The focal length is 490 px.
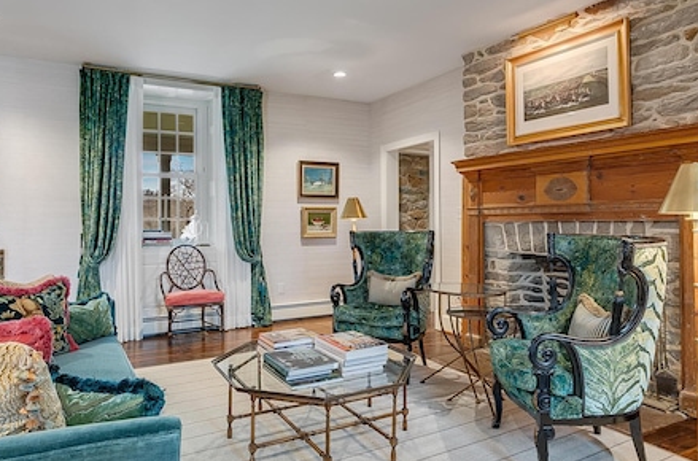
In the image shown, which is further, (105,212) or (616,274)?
(105,212)

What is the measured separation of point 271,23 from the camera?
3.85 m

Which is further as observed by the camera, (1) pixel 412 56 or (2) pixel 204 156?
(2) pixel 204 156

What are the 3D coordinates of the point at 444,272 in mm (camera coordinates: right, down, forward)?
(1030, 460, 5317)

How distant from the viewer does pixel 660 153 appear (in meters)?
3.20

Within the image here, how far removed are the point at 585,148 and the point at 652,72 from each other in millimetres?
616

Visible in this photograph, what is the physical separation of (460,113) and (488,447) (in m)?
3.45

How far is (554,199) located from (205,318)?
3.82m

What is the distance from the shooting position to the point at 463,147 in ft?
16.4

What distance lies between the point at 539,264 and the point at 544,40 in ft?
6.01

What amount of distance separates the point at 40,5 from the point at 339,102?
3535mm

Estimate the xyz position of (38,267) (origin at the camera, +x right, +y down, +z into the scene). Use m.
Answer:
(-3.00, 0.36, 4.61)

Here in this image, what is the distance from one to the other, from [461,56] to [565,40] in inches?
43.9

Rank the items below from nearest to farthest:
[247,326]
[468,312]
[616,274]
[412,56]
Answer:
1. [616,274]
2. [468,312]
3. [412,56]
4. [247,326]

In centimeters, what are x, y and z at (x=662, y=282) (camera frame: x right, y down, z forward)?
(149, 25, 237)

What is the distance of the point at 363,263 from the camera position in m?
4.41

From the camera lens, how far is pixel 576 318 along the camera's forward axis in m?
2.67

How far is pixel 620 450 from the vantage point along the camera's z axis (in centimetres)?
255

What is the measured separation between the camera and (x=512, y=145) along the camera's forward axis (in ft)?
13.9

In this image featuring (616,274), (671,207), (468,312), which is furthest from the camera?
(468,312)

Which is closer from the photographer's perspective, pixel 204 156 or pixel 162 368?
pixel 162 368

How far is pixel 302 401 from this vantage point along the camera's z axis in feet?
7.14

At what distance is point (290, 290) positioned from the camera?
19.6 ft
